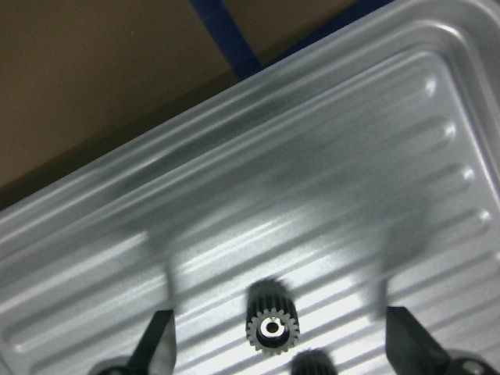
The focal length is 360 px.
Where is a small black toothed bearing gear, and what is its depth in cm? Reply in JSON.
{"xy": [271, 326], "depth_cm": 15.1}
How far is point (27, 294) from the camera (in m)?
0.158
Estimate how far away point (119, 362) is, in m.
0.163
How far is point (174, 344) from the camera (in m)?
0.146
